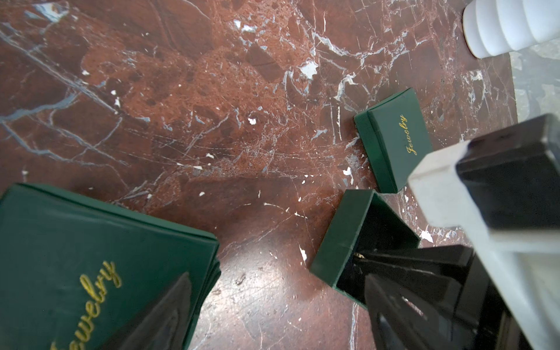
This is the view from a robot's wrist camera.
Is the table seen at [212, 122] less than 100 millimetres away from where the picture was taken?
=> No
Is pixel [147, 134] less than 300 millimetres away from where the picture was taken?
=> Yes
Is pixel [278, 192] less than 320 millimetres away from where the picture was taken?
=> Yes
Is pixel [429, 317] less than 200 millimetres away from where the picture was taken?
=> Yes
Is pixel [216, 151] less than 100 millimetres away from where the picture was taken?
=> No
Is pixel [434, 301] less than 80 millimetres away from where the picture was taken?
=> No
